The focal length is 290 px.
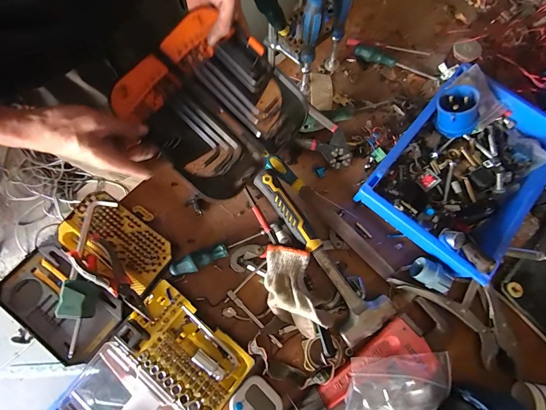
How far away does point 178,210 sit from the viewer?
50.3 centimetres

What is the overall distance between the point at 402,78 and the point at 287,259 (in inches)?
17.58

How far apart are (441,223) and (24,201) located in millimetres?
1521

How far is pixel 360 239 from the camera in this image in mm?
475

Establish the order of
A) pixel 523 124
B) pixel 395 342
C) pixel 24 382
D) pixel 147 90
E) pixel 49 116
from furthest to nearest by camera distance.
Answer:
pixel 24 382 → pixel 523 124 → pixel 395 342 → pixel 147 90 → pixel 49 116

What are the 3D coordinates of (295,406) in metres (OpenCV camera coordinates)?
(0.032, 0.285, 0.405)

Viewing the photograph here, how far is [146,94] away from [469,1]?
681mm

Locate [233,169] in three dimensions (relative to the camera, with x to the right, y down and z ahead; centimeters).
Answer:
(-5.5, -5.0, 39.7)

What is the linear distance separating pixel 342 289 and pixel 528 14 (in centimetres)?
73.8

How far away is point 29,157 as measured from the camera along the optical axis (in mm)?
1262

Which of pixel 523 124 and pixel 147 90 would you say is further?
pixel 523 124

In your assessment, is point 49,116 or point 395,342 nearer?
point 49,116

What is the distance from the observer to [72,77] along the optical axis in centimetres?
39.7

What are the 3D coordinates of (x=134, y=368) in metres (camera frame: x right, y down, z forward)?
(-0.200, 0.235, 0.412)

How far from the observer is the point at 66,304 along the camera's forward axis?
1.333ft

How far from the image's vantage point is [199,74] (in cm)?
39.6

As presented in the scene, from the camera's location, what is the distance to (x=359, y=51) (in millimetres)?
586

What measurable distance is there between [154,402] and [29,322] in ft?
0.710

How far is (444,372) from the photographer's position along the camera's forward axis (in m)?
0.402

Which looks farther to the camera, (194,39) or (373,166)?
(373,166)

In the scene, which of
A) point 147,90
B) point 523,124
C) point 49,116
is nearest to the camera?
point 49,116

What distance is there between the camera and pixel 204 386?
1.311ft

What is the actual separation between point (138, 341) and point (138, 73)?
37.1 cm
